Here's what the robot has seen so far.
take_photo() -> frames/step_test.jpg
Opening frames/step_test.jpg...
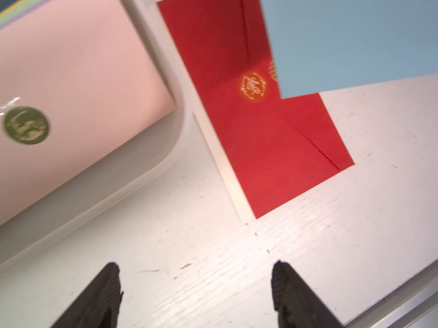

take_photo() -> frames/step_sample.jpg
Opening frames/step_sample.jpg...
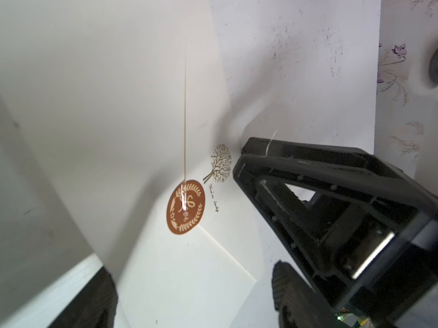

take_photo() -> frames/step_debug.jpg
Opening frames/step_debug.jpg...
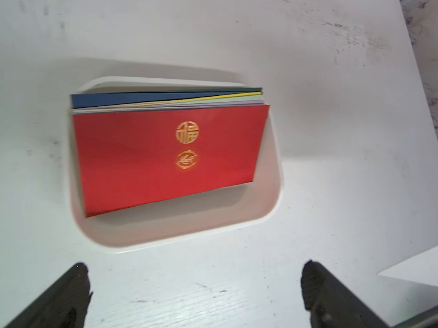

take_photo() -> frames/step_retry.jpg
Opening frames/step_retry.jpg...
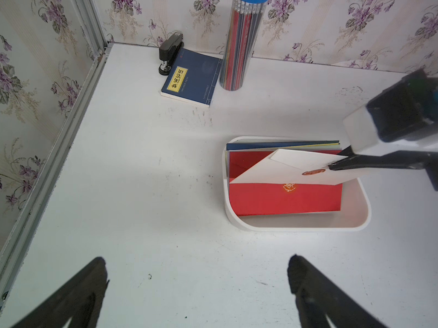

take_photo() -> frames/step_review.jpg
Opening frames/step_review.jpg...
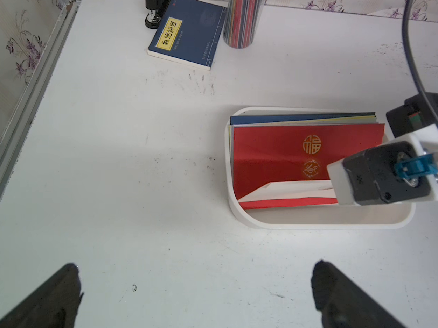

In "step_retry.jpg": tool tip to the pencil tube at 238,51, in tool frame right 79 mm / up 109 mm / forward 399 mm
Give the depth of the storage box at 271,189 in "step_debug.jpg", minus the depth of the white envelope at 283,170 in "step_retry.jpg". 48 mm
